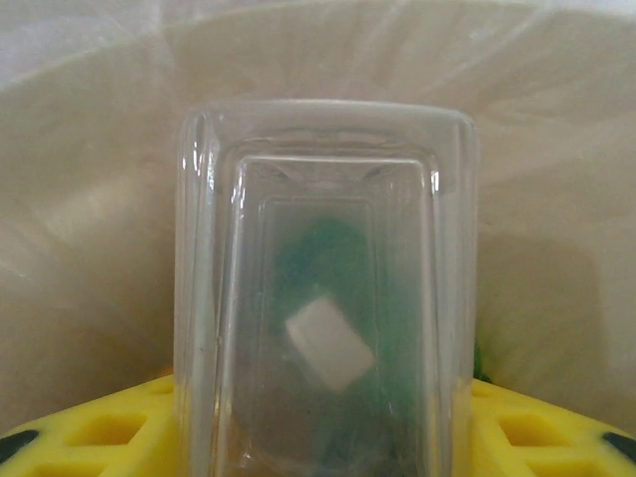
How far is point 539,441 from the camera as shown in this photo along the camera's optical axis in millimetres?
69

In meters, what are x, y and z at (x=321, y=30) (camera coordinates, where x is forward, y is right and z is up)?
(0.140, 0.001, 0.074)

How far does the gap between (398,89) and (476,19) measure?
40mm

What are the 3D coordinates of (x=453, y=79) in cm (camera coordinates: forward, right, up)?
(14.4, 5.0, 5.9)

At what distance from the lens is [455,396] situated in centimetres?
7.5

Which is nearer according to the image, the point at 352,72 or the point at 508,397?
the point at 508,397

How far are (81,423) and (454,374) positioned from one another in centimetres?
7.0

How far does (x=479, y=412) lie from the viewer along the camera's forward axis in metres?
0.070

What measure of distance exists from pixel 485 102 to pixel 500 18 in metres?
0.033

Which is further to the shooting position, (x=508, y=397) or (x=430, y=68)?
(x=430, y=68)

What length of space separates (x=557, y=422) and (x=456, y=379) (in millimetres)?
18

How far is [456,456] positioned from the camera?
0.233ft

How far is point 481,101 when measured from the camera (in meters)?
0.144

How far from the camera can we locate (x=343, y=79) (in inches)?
5.58

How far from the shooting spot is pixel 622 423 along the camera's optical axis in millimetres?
119

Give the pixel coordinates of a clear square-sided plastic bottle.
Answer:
(323, 278)

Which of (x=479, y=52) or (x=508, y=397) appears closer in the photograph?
(x=508, y=397)

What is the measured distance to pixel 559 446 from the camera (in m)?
0.061
